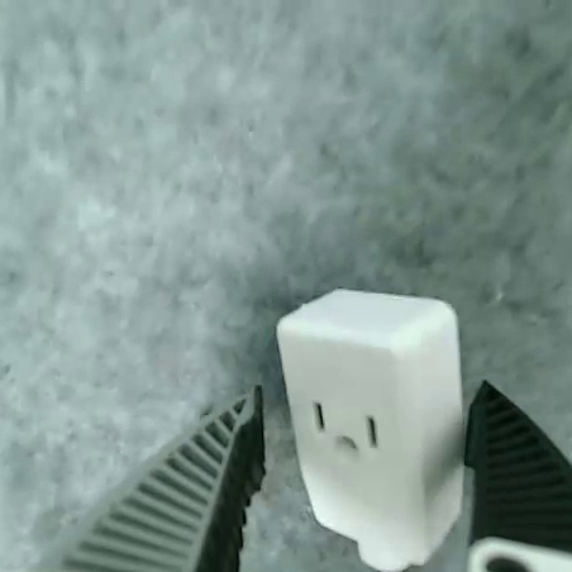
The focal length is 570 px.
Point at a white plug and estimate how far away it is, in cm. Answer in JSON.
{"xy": [371, 360], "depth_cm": 9.3}
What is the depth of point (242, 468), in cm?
10.4
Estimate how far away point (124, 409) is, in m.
0.124
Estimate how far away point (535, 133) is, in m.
0.118
